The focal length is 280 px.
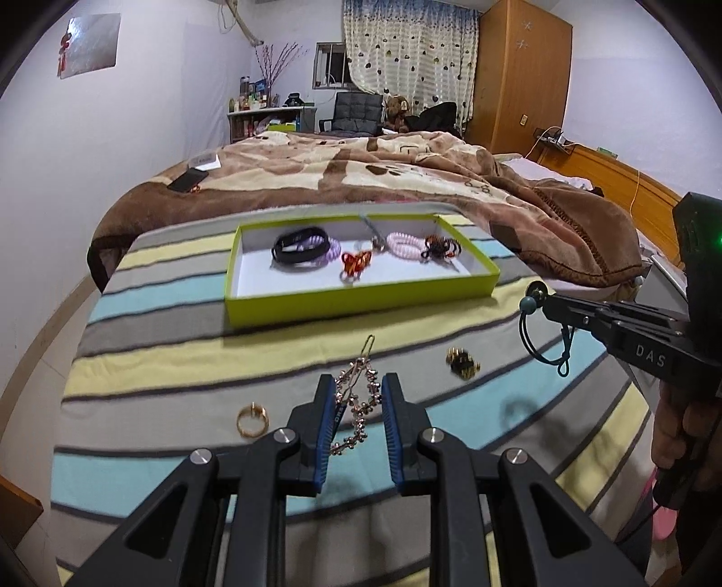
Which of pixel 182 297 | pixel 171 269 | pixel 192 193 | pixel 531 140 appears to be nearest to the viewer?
pixel 182 297

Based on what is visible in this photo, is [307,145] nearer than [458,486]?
No

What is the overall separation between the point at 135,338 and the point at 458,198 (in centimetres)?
80.8

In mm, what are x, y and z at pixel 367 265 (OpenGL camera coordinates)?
(12, 51, -313)

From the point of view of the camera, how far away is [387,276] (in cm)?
29.9

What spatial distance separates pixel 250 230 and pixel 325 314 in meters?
0.17

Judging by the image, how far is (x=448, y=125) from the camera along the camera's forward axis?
2006mm

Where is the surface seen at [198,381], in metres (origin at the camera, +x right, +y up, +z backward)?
(-0.121, -0.054, -0.183)

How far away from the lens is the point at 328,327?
23.7cm

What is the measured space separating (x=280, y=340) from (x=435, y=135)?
1.52 metres

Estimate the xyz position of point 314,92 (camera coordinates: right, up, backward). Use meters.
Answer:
(-0.412, 2.099, -2.055)

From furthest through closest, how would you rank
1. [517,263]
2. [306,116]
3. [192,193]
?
[306,116] → [192,193] → [517,263]

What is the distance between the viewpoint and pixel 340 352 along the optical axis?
218mm

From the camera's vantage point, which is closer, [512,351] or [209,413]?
[209,413]

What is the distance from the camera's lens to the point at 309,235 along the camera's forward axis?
32.4cm

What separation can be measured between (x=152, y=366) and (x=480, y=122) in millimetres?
2494

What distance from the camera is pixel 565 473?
13.5cm

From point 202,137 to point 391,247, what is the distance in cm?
222.9

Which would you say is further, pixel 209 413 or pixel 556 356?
pixel 556 356

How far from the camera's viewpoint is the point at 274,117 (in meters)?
2.00

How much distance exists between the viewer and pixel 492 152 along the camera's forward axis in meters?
1.60

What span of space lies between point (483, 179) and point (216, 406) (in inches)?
50.30

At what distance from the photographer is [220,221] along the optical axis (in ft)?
1.26
